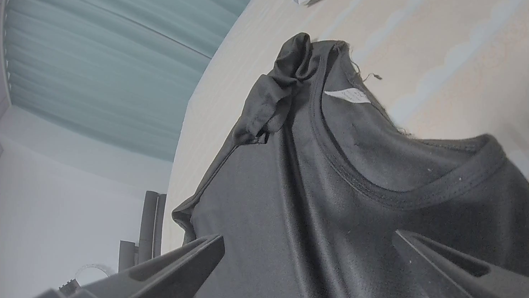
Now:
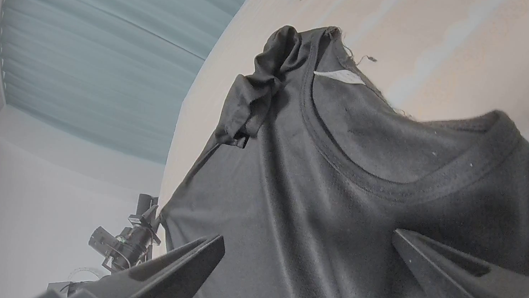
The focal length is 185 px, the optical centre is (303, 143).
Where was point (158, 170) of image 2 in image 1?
[166, 168]
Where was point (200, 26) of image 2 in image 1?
[206, 25]
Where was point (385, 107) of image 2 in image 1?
[388, 126]
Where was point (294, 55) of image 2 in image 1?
[304, 67]
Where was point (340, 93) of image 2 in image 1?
[347, 109]
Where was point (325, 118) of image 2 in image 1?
[334, 130]
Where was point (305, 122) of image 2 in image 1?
[315, 133]
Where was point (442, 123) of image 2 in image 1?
[437, 142]
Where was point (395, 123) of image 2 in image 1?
[396, 140]
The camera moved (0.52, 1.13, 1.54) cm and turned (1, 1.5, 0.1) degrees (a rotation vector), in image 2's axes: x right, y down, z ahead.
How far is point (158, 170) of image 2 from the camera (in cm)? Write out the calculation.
Same point in image 1: (166, 168)
Lens distortion: too large to triangulate
Estimated depth ≈ 206.9 cm
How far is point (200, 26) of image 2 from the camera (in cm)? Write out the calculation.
Same point in image 1: (206, 25)
Lens distortion: too large to triangulate
Estimated depth ≈ 114.8 cm
